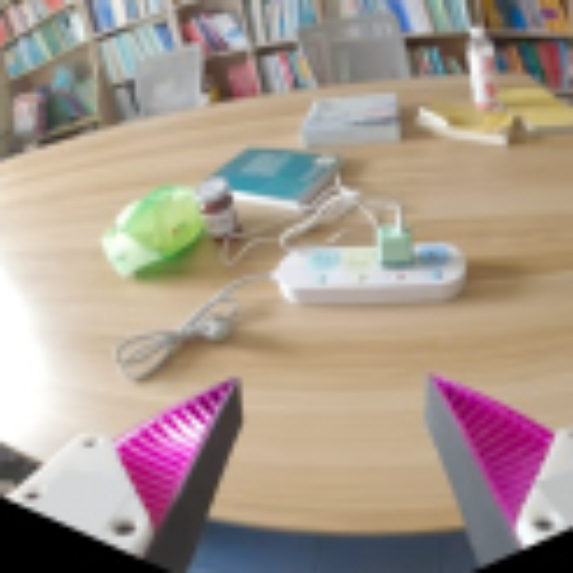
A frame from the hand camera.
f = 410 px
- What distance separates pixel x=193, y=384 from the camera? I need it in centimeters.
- about 45.6 cm
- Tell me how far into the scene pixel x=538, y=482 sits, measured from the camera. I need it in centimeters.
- about 7.6 cm
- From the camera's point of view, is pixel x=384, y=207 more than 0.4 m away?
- yes
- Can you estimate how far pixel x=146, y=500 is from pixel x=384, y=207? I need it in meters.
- about 0.598 m
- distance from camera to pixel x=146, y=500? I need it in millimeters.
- about 85 mm
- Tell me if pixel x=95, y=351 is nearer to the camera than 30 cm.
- no
